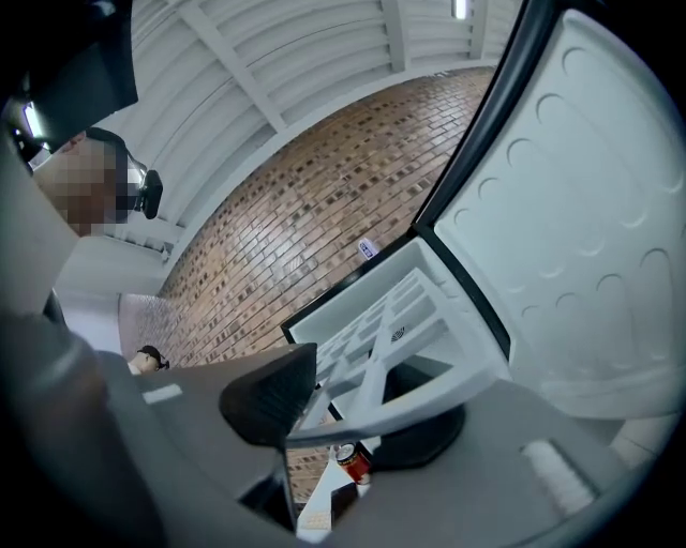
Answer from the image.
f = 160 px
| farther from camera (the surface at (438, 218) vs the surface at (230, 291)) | the surface at (230, 291) |
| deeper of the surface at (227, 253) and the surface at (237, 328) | the surface at (227, 253) |
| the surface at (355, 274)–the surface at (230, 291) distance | 92.2 cm |
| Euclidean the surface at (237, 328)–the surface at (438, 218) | 108.5 cm |
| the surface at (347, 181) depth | 82.7 cm |
